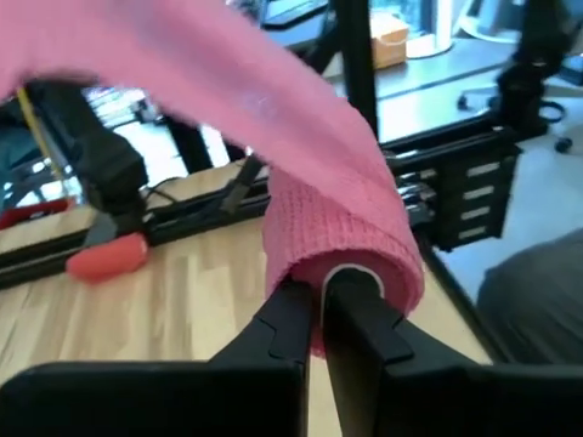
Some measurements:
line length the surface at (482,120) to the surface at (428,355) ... 0.655 m.
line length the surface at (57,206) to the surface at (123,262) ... 1.908 m.
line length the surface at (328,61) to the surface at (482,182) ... 0.323 m.
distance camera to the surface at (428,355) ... 0.061 m.
